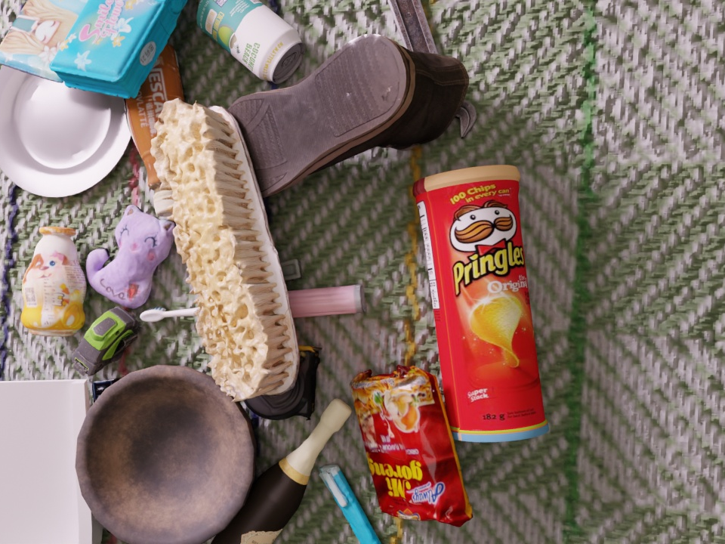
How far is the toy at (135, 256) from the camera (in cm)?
69.1
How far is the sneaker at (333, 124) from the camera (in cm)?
61.7
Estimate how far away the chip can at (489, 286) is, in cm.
57.4
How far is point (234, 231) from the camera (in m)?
0.578
